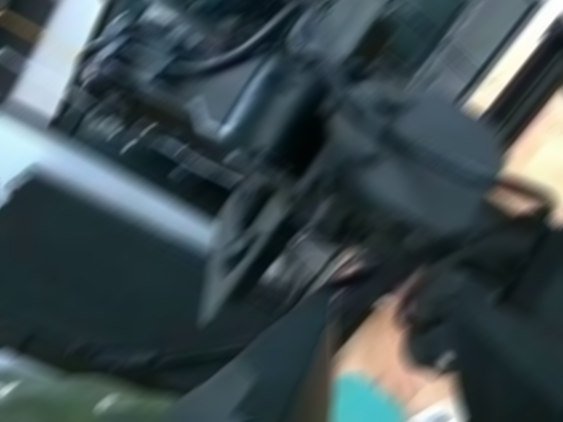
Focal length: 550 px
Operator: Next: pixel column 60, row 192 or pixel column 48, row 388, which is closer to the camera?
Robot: That would be pixel column 48, row 388.
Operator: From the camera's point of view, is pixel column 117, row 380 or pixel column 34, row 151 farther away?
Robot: Looks like pixel column 34, row 151.
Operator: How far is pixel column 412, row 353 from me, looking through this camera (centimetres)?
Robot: Estimated at 31.7 centimeters.
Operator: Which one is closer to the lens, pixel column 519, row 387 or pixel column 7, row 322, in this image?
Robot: Pixel column 519, row 387 is closer to the camera.
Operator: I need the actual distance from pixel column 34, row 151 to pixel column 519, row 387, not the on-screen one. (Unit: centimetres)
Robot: roughly 397.9 centimeters
